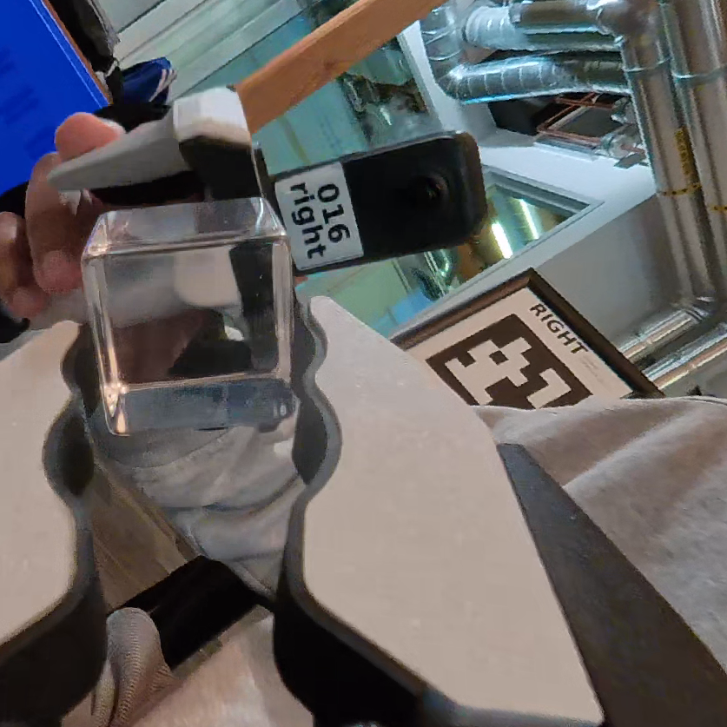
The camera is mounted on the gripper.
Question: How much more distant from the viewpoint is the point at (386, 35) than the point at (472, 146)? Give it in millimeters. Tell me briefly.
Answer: My estimate is 2648 mm.

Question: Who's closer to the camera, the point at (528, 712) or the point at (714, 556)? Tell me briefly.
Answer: The point at (528, 712), by the look of it.

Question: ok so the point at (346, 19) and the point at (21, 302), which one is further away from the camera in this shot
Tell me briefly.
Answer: The point at (346, 19) is further.

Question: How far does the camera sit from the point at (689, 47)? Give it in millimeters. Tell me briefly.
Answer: 2638 mm.

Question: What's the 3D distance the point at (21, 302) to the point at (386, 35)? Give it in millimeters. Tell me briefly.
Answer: ~2990 mm

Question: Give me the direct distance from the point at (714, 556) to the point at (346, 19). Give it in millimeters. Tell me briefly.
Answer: 2897 mm or so.

